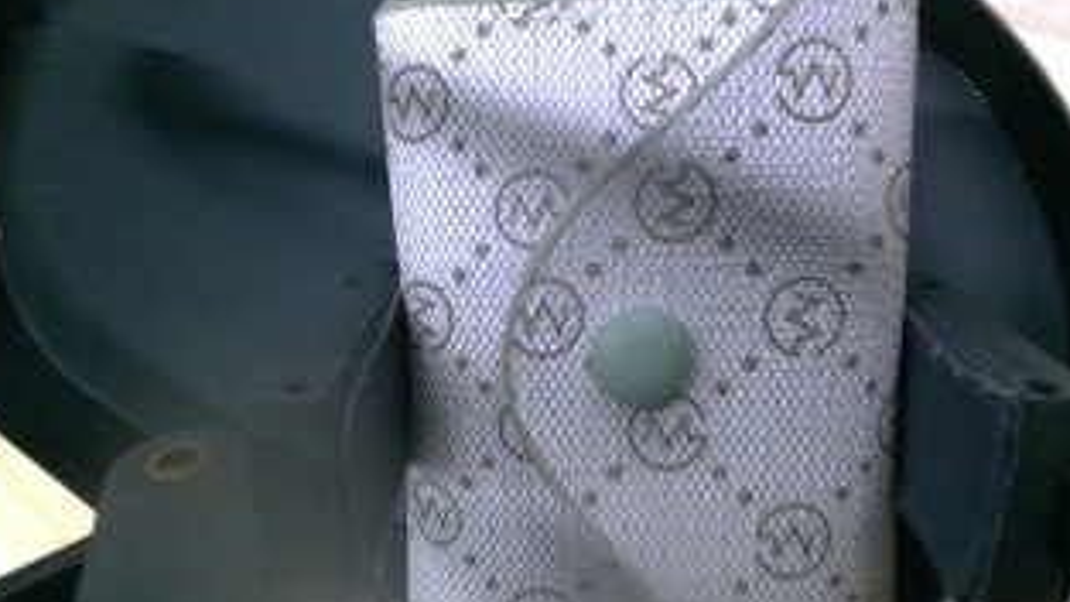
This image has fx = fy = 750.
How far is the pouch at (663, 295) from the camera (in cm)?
8.1
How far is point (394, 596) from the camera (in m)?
0.157
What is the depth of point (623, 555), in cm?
8.2
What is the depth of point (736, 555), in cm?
8.1
